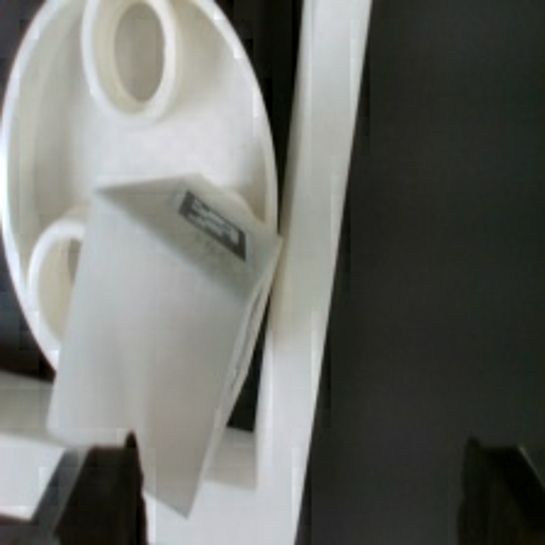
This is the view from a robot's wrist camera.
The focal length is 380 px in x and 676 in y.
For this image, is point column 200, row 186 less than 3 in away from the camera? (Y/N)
N
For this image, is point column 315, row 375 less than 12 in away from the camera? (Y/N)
Y
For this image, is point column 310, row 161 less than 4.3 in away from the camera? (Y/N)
N
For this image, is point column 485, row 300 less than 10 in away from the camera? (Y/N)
Y
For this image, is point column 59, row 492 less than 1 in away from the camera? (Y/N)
N
